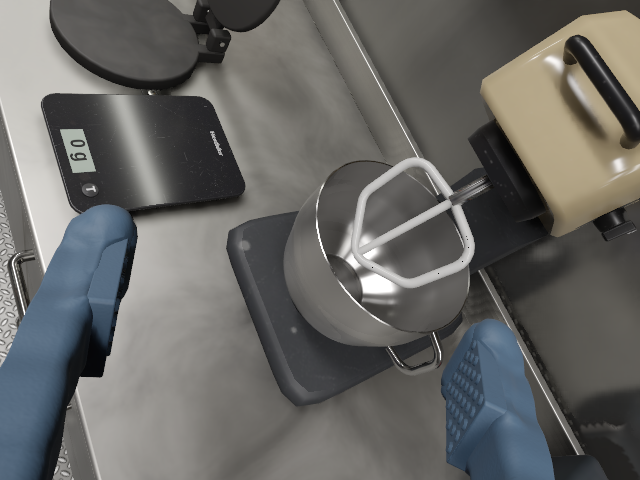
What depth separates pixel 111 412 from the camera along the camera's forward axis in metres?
0.43

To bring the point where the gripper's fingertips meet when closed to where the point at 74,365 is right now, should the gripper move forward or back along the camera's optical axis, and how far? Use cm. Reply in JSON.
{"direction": "back", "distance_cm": 5.3}

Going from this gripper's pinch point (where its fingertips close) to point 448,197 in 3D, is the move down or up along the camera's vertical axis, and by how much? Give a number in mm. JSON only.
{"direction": "up", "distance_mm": 57}

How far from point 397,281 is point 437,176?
103 mm

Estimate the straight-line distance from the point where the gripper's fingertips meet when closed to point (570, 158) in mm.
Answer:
243

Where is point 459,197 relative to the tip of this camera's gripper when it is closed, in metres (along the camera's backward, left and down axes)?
(-0.247, -0.128, -0.057)

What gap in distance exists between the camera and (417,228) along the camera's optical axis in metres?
0.56

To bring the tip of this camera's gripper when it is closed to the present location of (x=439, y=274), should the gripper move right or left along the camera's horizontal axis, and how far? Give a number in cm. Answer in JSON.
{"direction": "right", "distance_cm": 11.3}

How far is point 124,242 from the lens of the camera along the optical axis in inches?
4.37

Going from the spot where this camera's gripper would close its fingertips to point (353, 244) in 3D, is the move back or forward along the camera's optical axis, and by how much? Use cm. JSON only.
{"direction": "forward", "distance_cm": 29.3}

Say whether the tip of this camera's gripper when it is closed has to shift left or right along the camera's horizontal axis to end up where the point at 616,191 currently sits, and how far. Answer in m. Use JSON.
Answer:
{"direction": "right", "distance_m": 0.199}

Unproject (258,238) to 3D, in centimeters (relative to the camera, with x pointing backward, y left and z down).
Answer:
(-55.7, 7.9, -0.2)

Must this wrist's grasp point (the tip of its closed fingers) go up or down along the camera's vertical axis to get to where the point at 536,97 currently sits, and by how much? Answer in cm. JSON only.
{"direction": "up", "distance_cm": 11.8}

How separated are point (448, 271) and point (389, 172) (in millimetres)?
108

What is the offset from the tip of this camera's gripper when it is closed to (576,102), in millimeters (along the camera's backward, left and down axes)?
(-155, -177, -111)

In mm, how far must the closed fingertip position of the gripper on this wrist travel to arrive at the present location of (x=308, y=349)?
404

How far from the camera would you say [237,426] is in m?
0.48

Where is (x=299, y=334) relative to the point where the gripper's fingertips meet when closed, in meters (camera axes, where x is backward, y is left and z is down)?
(-0.391, 0.019, 0.095)

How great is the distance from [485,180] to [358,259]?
13.6cm

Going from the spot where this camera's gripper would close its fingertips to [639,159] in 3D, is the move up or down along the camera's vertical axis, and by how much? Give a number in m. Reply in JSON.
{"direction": "up", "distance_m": 0.070}
